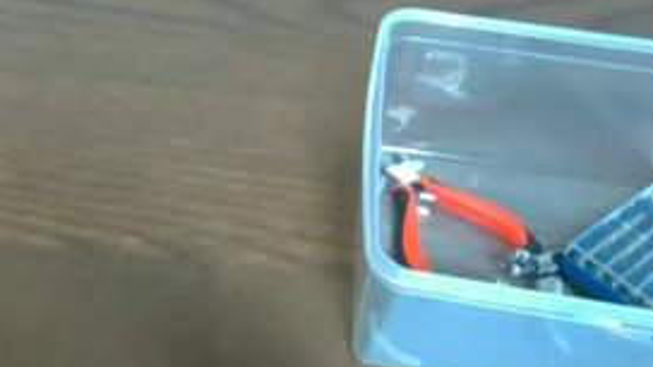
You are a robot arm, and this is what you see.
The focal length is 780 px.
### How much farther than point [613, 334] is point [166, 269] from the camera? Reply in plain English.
The depth of point [166, 269] minus the depth of point [613, 334] comes out to 5.6 cm.

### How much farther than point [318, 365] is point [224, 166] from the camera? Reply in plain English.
The depth of point [224, 166] minus the depth of point [318, 365] comes out to 8.2 cm.

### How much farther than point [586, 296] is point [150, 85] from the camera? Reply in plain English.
The depth of point [150, 85] minus the depth of point [586, 296] comes out to 9.2 cm.

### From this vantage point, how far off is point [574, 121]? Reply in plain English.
Point [574, 121] is at a depth of 49.7 cm.

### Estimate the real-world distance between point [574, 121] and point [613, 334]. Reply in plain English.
Taking depth into account, point [574, 121] and point [613, 334] are 16.4 cm apart.

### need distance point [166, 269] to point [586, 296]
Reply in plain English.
From point [166, 269] to point [586, 296] it is 22.5 cm.

